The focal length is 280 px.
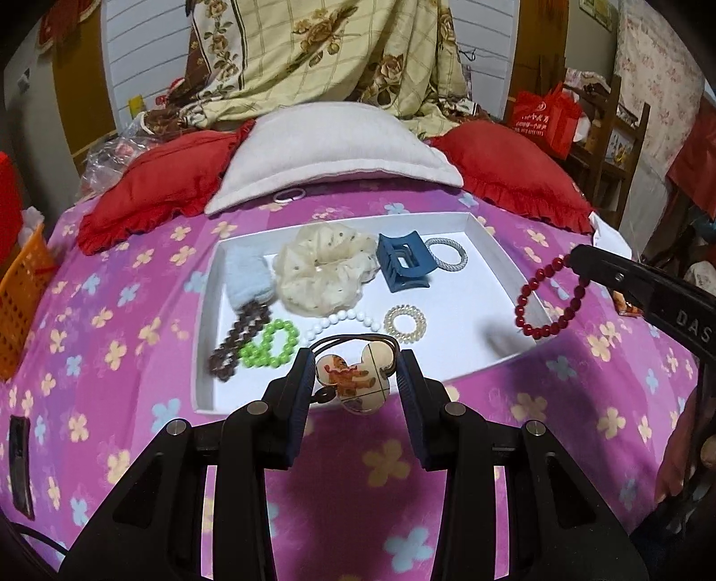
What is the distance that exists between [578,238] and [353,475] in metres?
0.538

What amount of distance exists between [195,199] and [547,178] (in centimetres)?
65.4

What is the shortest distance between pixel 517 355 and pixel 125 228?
593 millimetres

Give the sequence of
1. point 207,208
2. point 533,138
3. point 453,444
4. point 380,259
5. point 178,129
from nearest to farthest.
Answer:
point 453,444 → point 380,259 → point 207,208 → point 178,129 → point 533,138

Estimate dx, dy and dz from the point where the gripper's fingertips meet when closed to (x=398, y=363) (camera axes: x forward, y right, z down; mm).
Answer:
(-16, 19, -5)

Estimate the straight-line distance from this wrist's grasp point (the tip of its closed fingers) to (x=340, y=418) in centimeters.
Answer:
10.2

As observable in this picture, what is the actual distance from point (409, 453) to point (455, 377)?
0.075 m

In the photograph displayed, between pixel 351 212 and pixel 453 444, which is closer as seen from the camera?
pixel 453 444

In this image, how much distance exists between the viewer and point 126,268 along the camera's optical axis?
0.317 meters

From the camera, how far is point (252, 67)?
63.0 centimetres

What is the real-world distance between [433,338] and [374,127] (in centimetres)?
36.2

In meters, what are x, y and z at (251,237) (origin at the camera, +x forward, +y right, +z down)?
(0.308, -0.122, -0.065)

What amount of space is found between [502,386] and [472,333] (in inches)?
2.52

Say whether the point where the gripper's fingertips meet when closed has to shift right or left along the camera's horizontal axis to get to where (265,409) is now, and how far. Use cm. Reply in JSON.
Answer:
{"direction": "left", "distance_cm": 2.7}

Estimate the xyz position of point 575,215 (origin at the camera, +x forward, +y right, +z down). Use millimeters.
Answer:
(395, 431, -150)

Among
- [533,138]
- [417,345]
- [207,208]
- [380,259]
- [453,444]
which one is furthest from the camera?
[533,138]

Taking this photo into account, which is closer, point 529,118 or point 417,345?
point 417,345

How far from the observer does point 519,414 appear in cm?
20.2

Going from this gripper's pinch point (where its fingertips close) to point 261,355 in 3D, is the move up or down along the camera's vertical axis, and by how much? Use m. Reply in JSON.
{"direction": "down", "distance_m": 0.021}

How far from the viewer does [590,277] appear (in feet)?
0.383

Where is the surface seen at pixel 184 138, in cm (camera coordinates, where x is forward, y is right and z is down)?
(43.1, -35.5, -32.4)

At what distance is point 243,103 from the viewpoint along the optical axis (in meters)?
0.631

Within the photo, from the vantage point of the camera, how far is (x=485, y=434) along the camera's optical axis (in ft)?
0.212

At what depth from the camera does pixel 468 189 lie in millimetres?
441

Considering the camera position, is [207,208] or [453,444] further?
[207,208]

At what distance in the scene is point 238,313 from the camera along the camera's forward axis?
257 millimetres

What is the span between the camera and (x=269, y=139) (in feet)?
1.300
